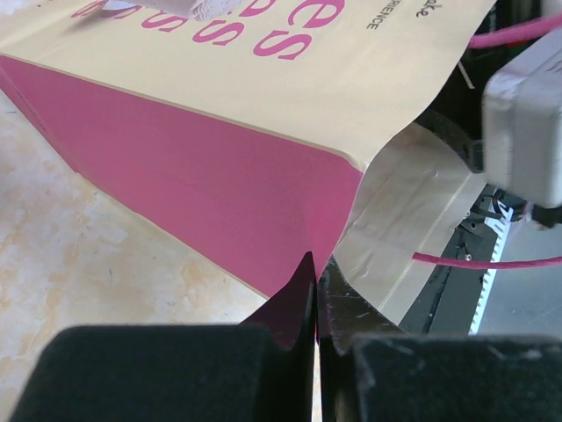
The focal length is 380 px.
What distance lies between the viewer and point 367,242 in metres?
0.199

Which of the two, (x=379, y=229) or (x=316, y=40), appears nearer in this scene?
(x=316, y=40)

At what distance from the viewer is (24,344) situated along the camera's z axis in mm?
284

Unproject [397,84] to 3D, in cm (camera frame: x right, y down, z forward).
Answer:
(3.4, -3.7, 10.8)

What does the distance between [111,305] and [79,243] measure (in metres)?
0.054

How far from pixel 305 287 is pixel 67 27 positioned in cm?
19.3

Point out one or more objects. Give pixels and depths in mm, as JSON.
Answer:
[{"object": "bag", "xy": [229, 176], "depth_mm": 135}]

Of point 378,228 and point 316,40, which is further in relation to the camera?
point 378,228

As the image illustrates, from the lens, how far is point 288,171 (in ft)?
0.365

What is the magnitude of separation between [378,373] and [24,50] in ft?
0.770

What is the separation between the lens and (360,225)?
0.206 m

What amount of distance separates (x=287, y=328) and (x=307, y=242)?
5.3 centimetres

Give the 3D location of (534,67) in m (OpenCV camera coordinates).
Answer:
(0.069, -0.039, 0.097)

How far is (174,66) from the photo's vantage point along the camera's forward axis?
14.7 centimetres

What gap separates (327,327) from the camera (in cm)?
7.7

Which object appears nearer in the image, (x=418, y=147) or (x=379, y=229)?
(x=379, y=229)

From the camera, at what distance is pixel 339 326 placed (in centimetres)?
7.7

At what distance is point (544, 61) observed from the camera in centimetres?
9.6
